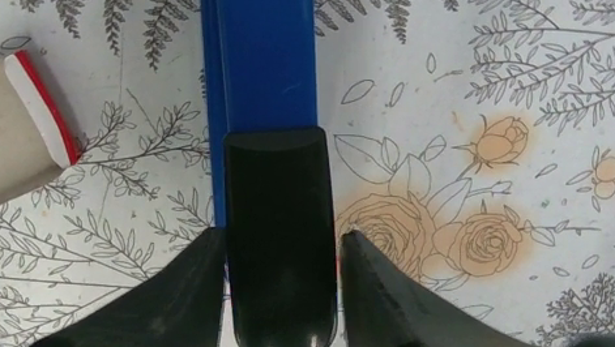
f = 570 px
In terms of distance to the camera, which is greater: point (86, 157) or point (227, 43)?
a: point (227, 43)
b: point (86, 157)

b

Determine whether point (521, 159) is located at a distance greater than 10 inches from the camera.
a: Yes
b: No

b

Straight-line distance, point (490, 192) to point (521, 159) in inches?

0.6 inches

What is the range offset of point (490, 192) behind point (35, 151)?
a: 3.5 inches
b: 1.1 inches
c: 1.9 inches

b

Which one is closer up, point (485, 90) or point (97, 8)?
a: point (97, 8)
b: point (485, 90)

a

